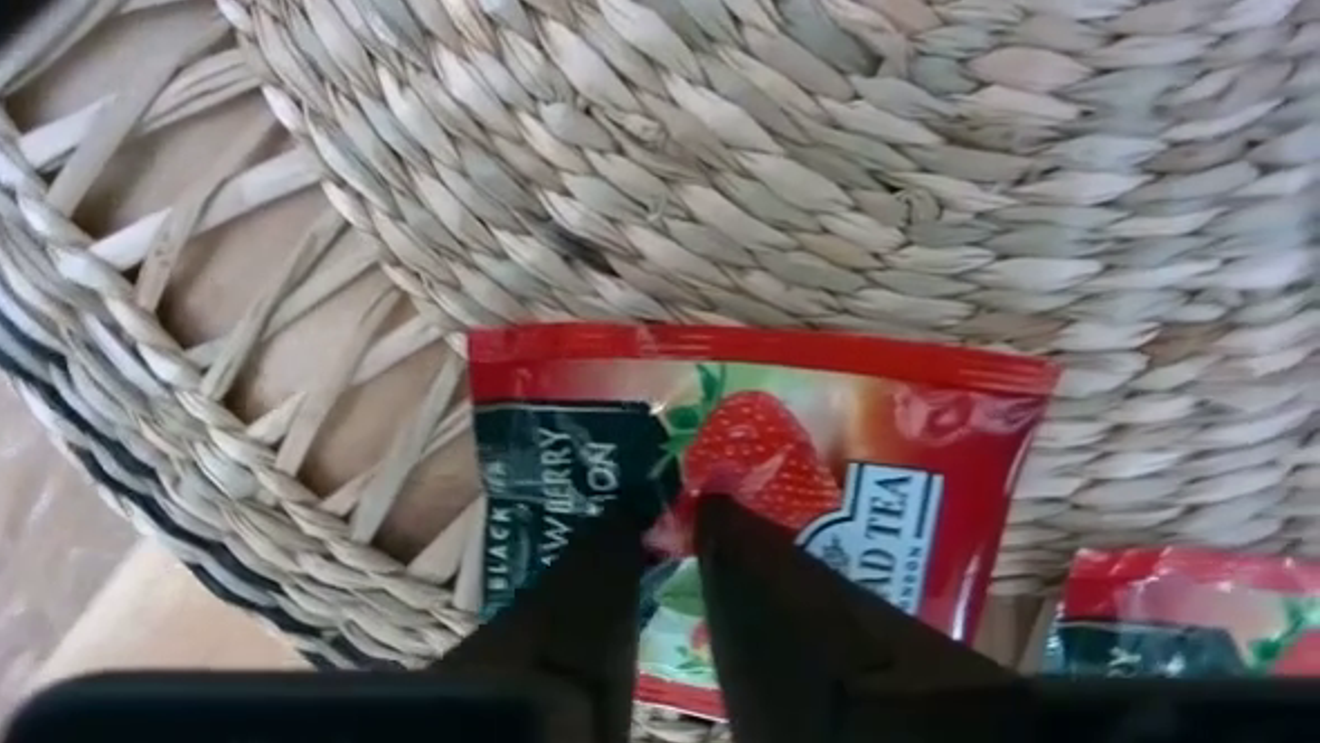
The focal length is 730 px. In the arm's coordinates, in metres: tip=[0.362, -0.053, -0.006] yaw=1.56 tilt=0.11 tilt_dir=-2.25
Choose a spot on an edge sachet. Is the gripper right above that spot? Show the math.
Edge sachet: at (828, 482)
Going straight down, the gripper lands at: (675, 535)
Error right in the picture ≈ 0.020 m
Error up in the picture ≈ 0.013 m
Picture right, in the arm's axes = (cos(yaw), sin(yaw)) = (cos(1.56), sin(1.56)) = (0.011, 1.000)
Picture up, in the arm's axes = (-sin(yaw), cos(yaw)) = (-1.000, 0.011)
Move = error right * picture right + error up * picture up = 0.020 * (0.011, 1.000) + 0.013 * (-1.000, 0.011) = (-0.013, 0.020) m
Target = tip + move = (0.362, -0.053) + (-0.013, 0.020) = (0.349, -0.033) m
Distance to move = sqrt((-0.013)^2 + 0.020^2) = 0.024 m
Lined up (within 0.02 m)? 0.024 >= 0.02, so no
